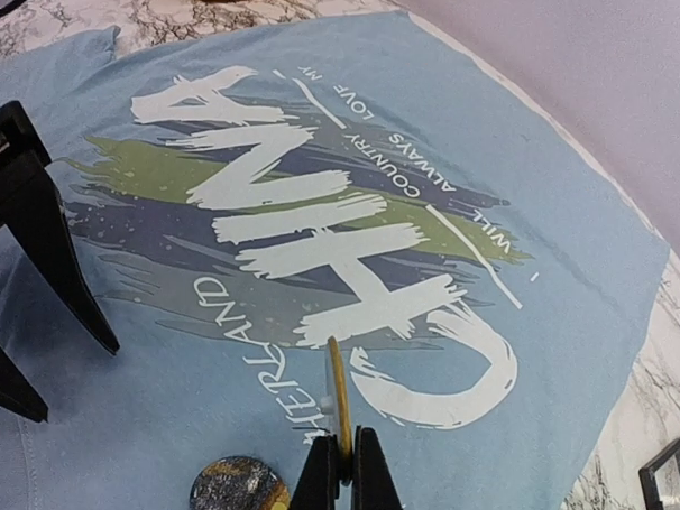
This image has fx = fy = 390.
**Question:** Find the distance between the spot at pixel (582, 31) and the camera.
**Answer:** The spot at pixel (582, 31) sits 37.1 cm from the camera.

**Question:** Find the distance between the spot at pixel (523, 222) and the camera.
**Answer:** The spot at pixel (523, 222) sits 29.1 cm from the camera.

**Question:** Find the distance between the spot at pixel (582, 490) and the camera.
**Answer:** The spot at pixel (582, 490) sits 18.0 cm from the camera.

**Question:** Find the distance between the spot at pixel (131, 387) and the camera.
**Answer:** The spot at pixel (131, 387) sits 15.5 cm from the camera.

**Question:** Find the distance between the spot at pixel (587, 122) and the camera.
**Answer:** The spot at pixel (587, 122) sits 42.3 cm from the camera.

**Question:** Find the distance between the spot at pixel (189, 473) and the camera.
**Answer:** The spot at pixel (189, 473) sits 14.2 cm from the camera.

